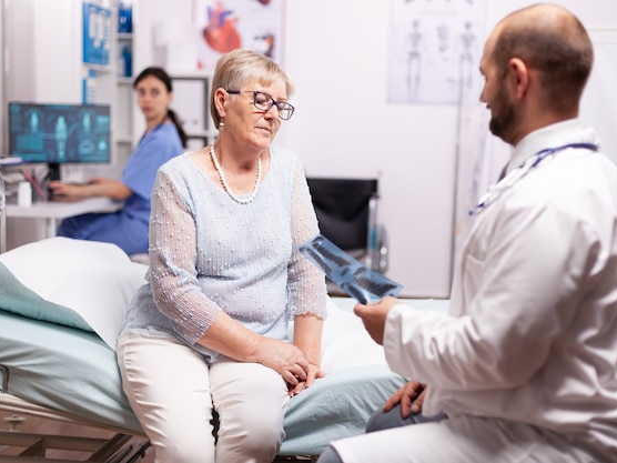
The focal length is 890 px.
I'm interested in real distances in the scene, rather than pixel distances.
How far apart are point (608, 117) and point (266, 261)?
1.88m

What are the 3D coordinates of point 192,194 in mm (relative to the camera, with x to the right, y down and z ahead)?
(-262, -83, 2006)

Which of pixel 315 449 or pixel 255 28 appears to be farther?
pixel 255 28

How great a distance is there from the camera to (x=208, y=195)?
2.03 m

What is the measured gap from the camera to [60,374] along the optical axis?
77.8 inches

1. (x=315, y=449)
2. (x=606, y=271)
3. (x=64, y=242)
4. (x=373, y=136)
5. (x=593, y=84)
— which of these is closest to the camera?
(x=606, y=271)

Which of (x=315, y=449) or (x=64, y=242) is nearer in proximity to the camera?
(x=315, y=449)

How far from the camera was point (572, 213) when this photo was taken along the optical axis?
3.93 feet

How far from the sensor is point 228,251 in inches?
79.7

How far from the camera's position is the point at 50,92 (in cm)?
487

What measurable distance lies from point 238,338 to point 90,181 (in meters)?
2.61

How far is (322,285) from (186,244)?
0.39m

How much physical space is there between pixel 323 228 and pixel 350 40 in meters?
1.25

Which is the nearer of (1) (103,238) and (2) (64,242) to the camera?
(2) (64,242)

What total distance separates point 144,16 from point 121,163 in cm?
95

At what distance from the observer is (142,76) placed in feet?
14.2

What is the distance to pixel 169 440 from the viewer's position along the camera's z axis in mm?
1803

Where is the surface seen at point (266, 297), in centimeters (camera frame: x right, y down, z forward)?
(-10, 15, 207)

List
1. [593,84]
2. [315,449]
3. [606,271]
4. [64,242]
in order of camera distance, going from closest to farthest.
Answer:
1. [606,271]
2. [315,449]
3. [64,242]
4. [593,84]

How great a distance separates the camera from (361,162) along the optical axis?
5.70 m

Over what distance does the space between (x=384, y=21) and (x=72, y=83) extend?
6.44 ft

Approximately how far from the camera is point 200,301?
1944 mm

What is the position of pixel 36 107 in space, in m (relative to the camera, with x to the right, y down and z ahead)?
(-1.33, -0.61, 4.35)
